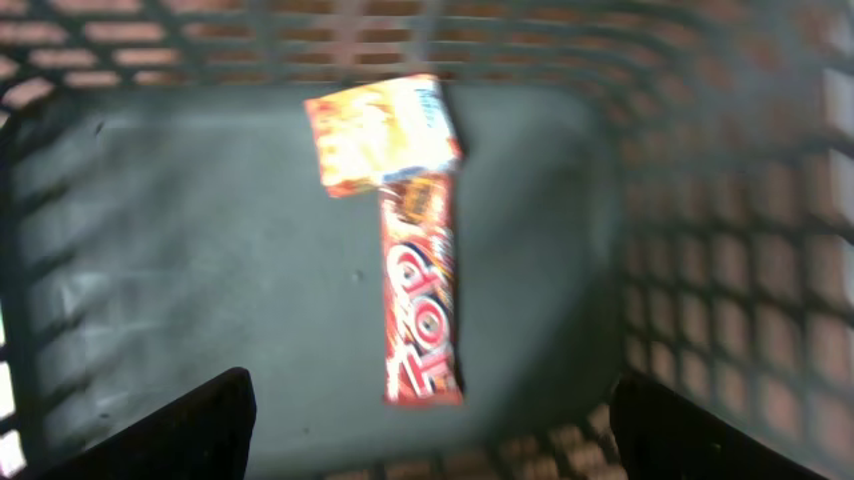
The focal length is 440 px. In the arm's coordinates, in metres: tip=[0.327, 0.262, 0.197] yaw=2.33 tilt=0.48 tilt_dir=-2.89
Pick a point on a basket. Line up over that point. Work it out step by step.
Basket: pixel (657, 111)
Where the gripper would land: (356, 283)
Gap right in the picture ≈ 0.172 m
Gap up in the picture ≈ 0.107 m
Picture right, in the arm's axes = (cos(yaw), sin(yaw)) = (cos(2.33), sin(2.33)) = (-0.688, 0.725)
Picture up, in the arm's axes = (-sin(yaw), cos(yaw)) = (-0.725, -0.688)
Move = gap right * picture right + gap up * picture up = 0.172 * (-0.688, 0.725) + 0.107 * (-0.725, -0.688) = (-0.196, 0.051) m
New position = tip + move = (0.327, 0.262) + (-0.196, 0.051) = (0.131, 0.313) m
Distance to move = sqrt((-0.196)^2 + 0.051^2) = 0.203 m
Lined up already (within 0.02 m)? 0.203 >= 0.02, so no
